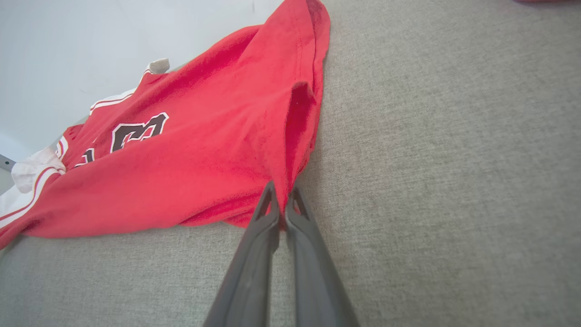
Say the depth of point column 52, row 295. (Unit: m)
Maybe 0.166 m.
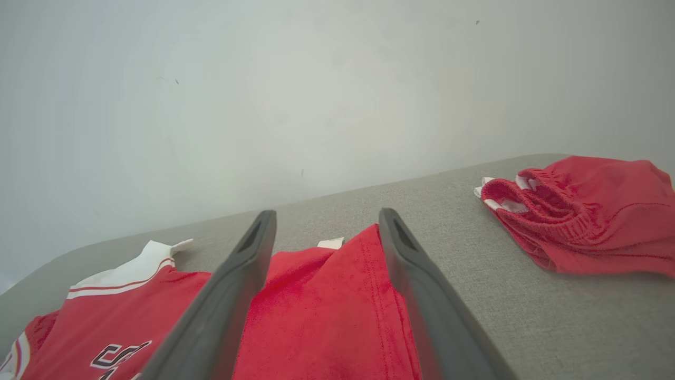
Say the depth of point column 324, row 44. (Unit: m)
Maybe 0.473 m.
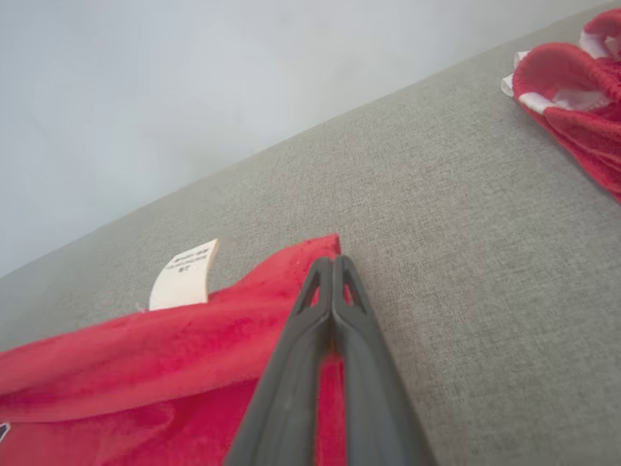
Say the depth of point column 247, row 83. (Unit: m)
Maybe 0.460 m.
